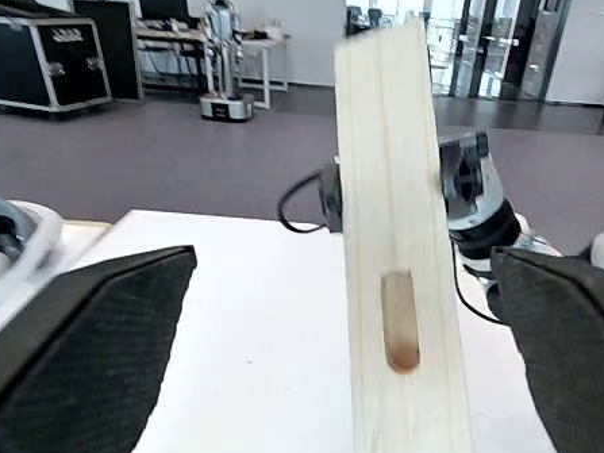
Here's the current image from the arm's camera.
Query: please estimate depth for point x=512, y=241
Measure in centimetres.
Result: Measured from the camera, point x=512, y=241 is 36.8 cm away.
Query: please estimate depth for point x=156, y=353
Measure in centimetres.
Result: Measured from the camera, point x=156, y=353 is 8.3 cm away.
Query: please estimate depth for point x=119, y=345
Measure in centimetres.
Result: Measured from the camera, point x=119, y=345 is 7.1 cm away.
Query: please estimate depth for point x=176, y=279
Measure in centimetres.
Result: Measured from the camera, point x=176, y=279 is 9.1 cm away.
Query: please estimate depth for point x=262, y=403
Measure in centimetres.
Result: Measured from the camera, point x=262, y=403 is 46.0 cm away.
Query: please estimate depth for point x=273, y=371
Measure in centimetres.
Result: Measured from the camera, point x=273, y=371 is 49.8 cm away.
